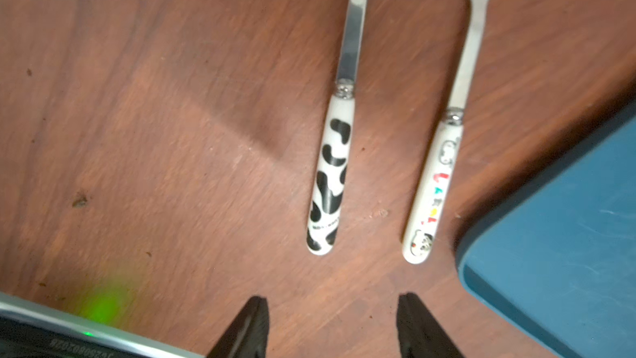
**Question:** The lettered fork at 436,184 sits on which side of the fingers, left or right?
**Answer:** right

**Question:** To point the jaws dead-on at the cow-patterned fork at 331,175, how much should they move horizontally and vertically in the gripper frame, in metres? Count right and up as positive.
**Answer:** -0.003, 0.021

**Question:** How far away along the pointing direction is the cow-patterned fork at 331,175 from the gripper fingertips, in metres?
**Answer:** 0.040

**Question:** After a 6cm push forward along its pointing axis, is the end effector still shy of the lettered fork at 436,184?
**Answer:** no

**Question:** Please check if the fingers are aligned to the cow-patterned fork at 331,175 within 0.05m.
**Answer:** yes

